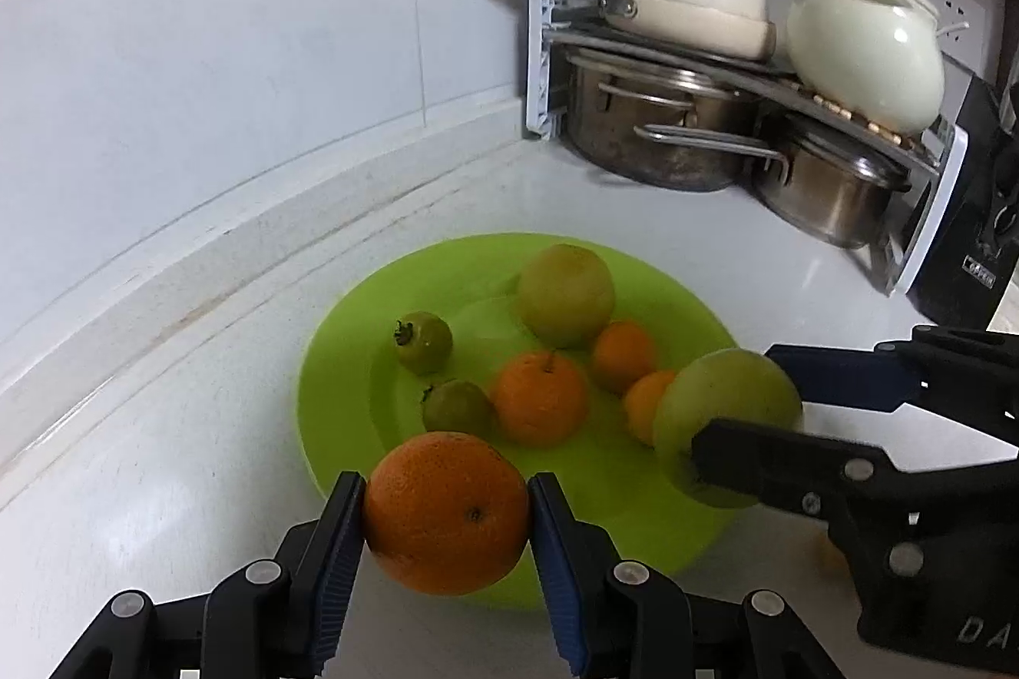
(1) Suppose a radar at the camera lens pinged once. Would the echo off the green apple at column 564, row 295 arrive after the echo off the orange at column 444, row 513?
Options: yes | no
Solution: yes
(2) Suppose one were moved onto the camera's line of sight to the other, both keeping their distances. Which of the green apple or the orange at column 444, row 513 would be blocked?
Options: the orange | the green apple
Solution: the green apple
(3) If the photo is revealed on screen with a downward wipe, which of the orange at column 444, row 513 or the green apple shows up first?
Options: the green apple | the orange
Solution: the green apple
